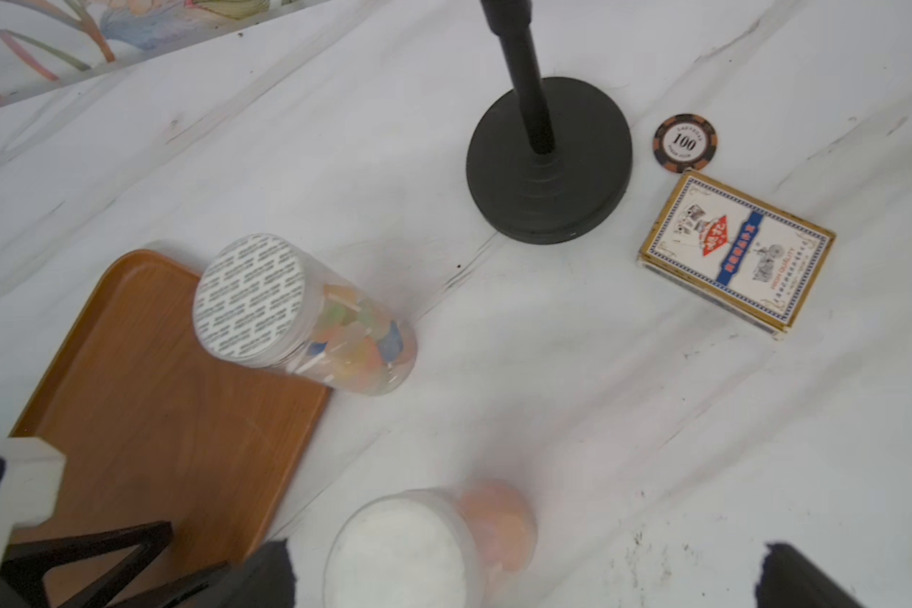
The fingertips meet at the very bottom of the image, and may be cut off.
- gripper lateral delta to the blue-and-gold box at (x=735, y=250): 4.5 in right
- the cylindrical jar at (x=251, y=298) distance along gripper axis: 4.7 in
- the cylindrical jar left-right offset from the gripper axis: 4.6 in left
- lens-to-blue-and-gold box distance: 10.6 in
